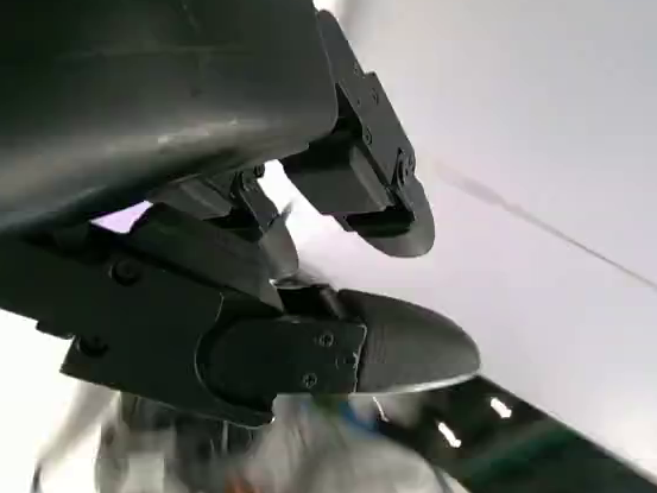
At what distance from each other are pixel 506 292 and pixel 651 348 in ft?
0.70

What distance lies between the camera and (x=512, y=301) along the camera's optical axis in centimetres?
68.0

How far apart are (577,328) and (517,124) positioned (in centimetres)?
32.4

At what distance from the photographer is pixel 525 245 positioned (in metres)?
0.62

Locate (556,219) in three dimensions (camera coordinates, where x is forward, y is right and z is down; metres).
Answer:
(0.584, 0.290, -0.035)

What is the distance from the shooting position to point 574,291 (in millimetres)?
633

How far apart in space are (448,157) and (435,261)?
171 mm

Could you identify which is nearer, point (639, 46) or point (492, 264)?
point (639, 46)

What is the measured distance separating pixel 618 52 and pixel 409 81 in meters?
0.22

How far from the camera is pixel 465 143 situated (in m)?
0.58

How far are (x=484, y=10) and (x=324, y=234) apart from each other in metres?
0.39

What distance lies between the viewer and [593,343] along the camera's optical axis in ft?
2.20

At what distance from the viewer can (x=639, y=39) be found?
0.44 metres

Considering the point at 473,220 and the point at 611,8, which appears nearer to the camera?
the point at 611,8

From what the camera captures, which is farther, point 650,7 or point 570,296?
point 570,296

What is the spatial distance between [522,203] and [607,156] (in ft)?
0.37

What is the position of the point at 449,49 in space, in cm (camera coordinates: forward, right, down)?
(53.1, 13.9, -22.7)

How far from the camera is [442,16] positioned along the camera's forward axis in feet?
1.70

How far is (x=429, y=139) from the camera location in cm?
59.6

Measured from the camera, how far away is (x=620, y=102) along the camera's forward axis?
481 mm

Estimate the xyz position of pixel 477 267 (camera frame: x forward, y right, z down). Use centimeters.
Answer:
(67.3, 21.6, 3.1)
